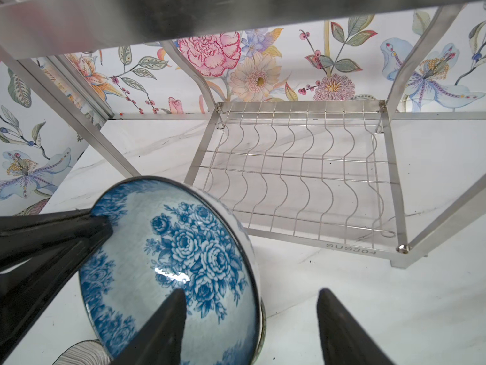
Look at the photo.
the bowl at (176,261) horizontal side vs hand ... Left
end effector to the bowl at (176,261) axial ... 5.9cm
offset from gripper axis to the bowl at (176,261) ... Left by 5.5cm / down by 4.1cm
